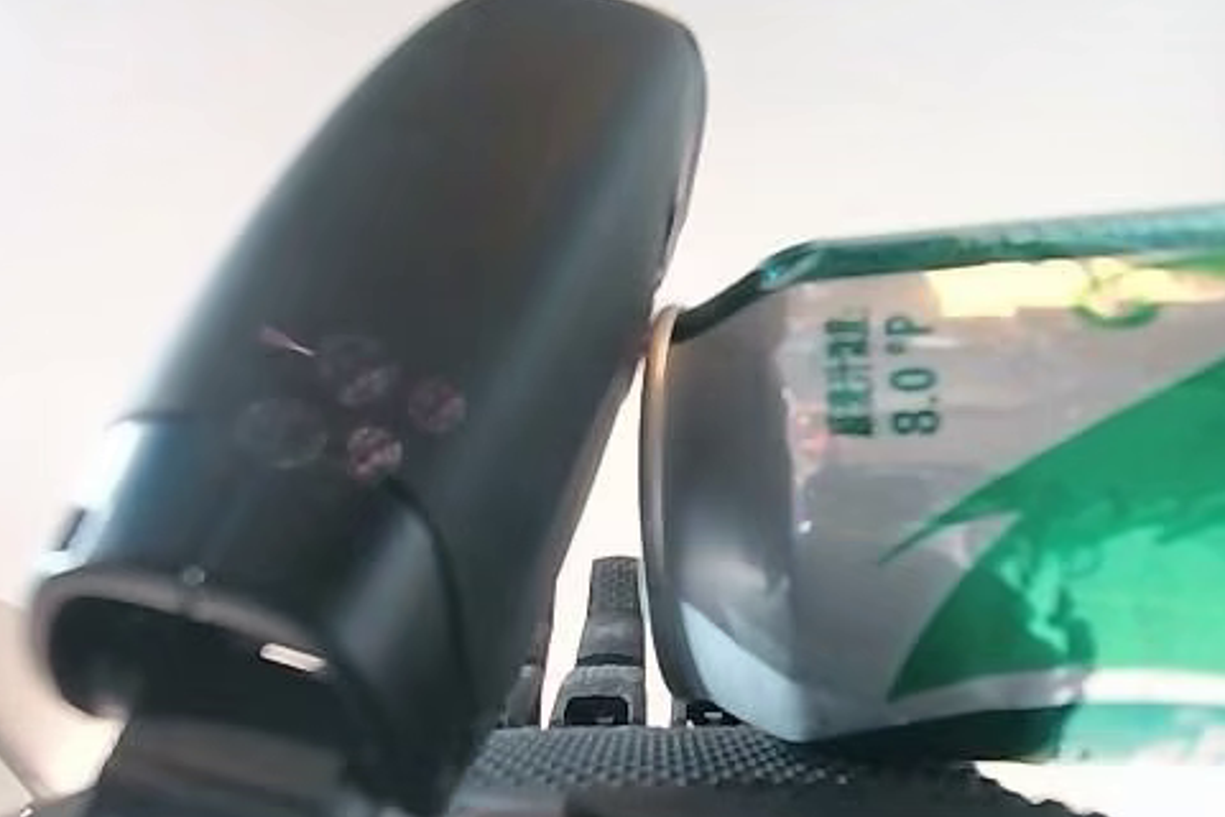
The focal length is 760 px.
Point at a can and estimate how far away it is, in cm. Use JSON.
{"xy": [1083, 496], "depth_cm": 6.9}
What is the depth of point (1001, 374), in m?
0.071
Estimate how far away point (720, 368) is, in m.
0.081
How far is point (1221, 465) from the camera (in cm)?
6.6
